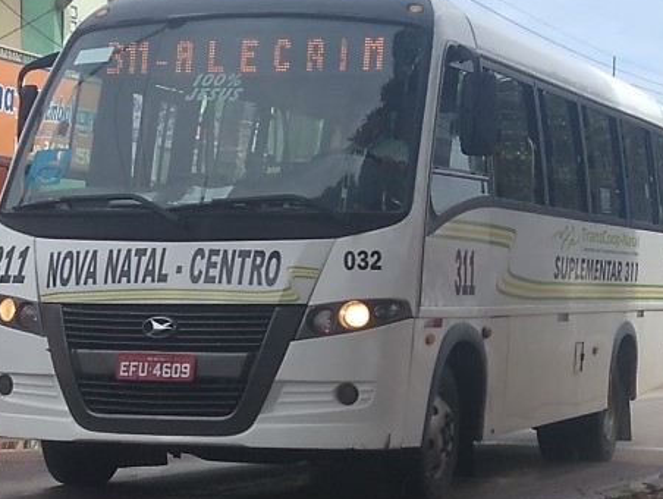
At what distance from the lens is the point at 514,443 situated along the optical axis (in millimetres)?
16645

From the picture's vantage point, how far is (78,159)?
10081 mm

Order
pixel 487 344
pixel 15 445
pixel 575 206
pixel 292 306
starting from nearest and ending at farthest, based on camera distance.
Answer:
pixel 292 306 → pixel 487 344 → pixel 575 206 → pixel 15 445

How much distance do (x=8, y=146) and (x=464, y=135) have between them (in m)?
14.5

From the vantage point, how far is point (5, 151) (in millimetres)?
23427

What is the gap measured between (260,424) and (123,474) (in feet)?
10.3

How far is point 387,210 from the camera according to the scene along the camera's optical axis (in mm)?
9611

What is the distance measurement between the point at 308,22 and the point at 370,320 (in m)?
1.96

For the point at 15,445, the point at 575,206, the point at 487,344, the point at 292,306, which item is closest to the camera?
the point at 292,306

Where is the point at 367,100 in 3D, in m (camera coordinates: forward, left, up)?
(9.88, -0.21, 0.88)

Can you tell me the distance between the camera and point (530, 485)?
12521mm

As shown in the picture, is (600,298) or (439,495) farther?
(600,298)

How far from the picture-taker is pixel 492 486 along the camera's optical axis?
12.2 m

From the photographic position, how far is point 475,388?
430 inches

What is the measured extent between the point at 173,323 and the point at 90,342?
21.2 inches

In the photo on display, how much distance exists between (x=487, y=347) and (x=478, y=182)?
1.10m

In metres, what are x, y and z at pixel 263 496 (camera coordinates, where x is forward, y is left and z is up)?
(10.97, 0.45, -1.63)

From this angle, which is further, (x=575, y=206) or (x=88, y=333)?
(x=575, y=206)

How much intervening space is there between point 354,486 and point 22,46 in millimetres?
17781

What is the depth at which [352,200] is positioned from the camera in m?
9.55

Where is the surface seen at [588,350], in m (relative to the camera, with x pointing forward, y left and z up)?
(13.65, -2.11, -0.82)

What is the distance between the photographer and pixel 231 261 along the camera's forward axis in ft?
30.7
